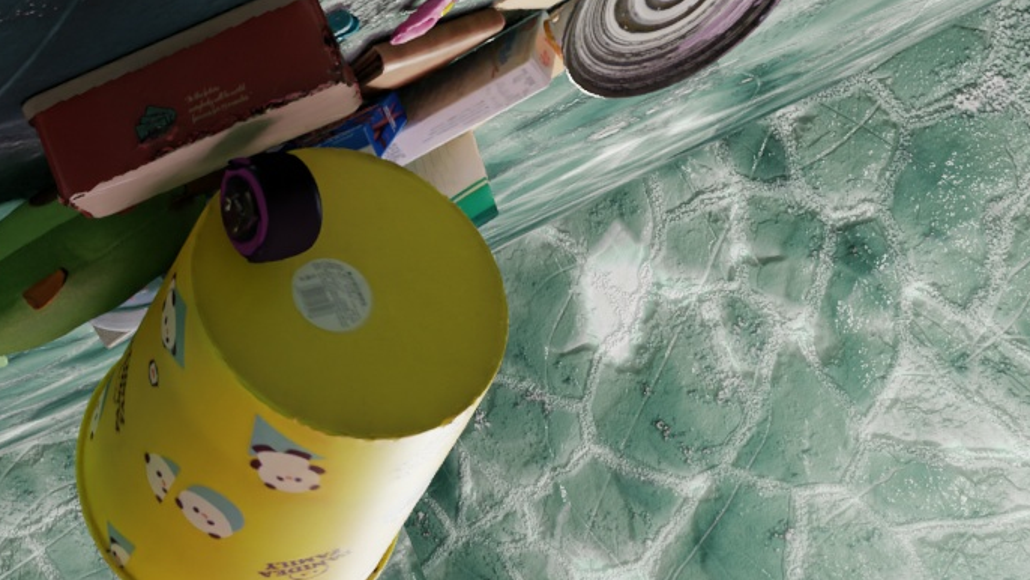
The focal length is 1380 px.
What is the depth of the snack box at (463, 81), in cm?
102.5
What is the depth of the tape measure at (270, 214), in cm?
71.5
